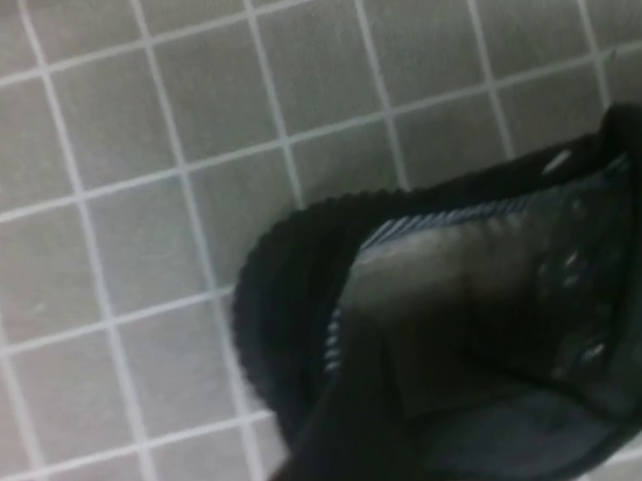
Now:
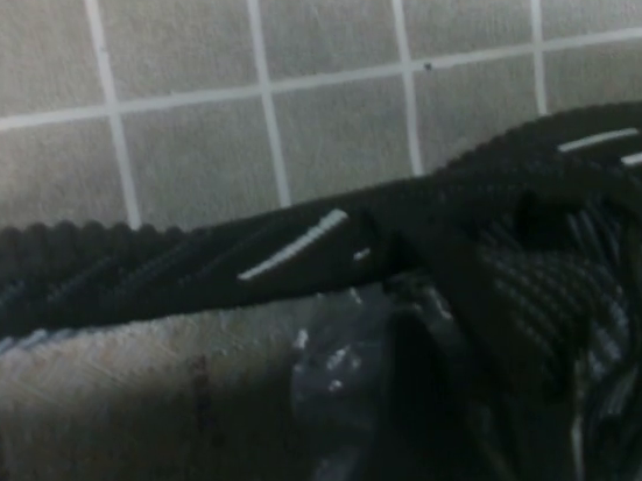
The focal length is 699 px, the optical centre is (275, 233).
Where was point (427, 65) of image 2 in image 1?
[612, 53]
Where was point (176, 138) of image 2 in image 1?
[431, 128]
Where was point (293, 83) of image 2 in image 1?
[511, 79]
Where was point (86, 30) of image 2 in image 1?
[367, 64]
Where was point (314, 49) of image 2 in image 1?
[524, 53]
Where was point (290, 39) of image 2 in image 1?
[506, 48]
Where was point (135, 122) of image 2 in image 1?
[403, 121]
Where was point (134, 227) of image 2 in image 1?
[407, 192]
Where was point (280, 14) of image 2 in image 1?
[497, 33]
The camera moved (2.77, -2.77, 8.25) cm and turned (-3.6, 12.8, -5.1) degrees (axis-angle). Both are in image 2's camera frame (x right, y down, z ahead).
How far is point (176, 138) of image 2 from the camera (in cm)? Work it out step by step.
In image 1: (431, 128)
Lens distortion: small
Corrected for the turn = (431, 128) rotated by (3.6, -12.8, 5.1) degrees = (284, 93)
Parallax in x = 284 - 176 = 108 px
Pixels from centre = 284 - 275 = 9 px
Depth = (focal length * move right - pixels from centre * move ahead) / parallax = (699 * 2.77 - 9 * 8.25) / 108 = (1936.23 - 74.25) / 108 = 1861.98 / 108 = 17.2 cm
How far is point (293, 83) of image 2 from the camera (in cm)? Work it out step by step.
In image 1: (511, 79)
Lens distortion: small
Corrected for the turn = (511, 79) rotated by (3.6, -12.8, 5.1) degrees = (363, 55)
Parallax in x = 363 - 293 = 70 px
Pixels from centre = 363 - 275 = 88 px
Depth = (focal length * move right - pixels from centre * move ahead) / parallax = (699 * 2.77 - 88 * 8.25) / 70 = (1936.23 - 726) / 70 = 1210.23 / 70 = 17.3 cm
